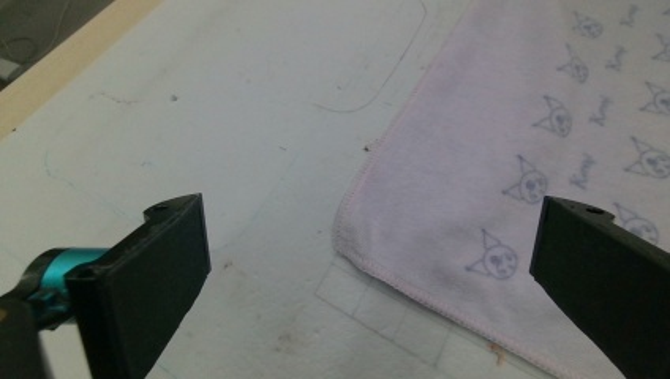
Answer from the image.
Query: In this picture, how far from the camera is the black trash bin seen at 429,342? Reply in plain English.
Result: I don't see a black trash bin.
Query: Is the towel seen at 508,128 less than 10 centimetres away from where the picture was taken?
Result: no
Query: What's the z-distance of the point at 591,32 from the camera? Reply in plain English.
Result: I'd say 26.6 centimetres.
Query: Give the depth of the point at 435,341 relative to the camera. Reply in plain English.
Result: It's 17.6 centimetres away.
